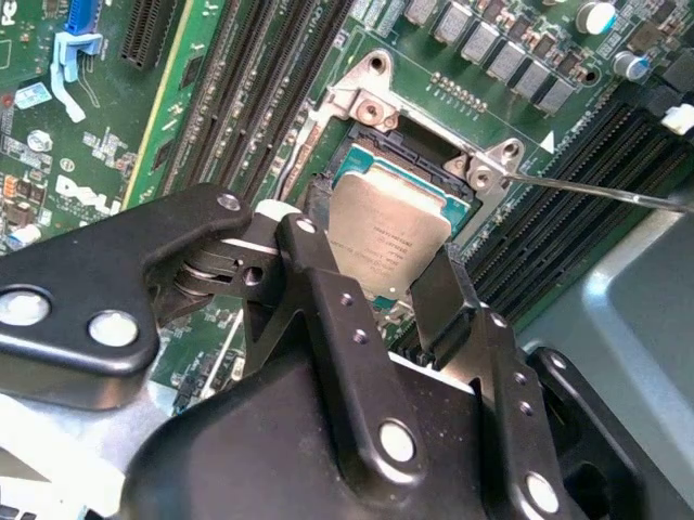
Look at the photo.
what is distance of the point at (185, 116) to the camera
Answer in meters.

Approximately 0.143 m.

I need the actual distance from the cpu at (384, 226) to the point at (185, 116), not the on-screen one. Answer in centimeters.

Roughly 7.7 cm.

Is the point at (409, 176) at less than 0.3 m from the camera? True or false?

True.

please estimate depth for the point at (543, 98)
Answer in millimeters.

136 mm, roughly.

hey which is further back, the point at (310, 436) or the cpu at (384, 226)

Probably the cpu at (384, 226).

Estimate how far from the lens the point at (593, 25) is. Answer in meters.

Depth: 0.123 m.

